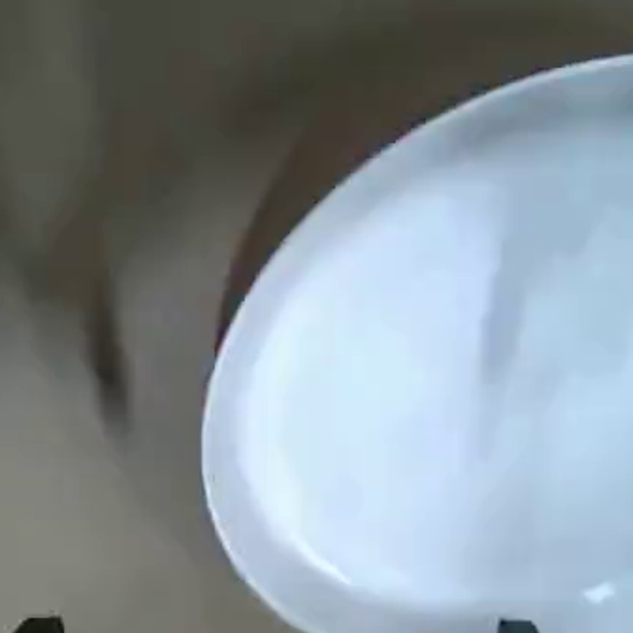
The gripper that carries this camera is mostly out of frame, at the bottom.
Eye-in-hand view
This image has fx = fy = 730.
Advance the TCP 0.9 in along its approach direction: would it remain short of the pale plate at (581, 360)?
Answer:
yep
Determine if the pale plate at (581, 360) is positioned left of the end effector.
Answer:
nope
Up or down, and how much, to bring the fingers in line with the pale plate at (581, 360) in the wrist camera picture?
Answer:
up by 2.1 in
